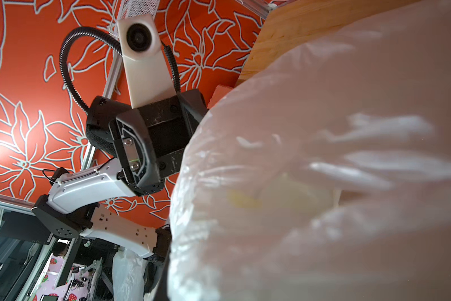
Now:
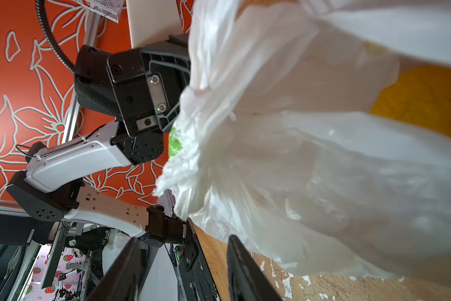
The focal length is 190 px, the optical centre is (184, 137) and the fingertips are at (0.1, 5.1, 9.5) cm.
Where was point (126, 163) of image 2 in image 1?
[131, 194]
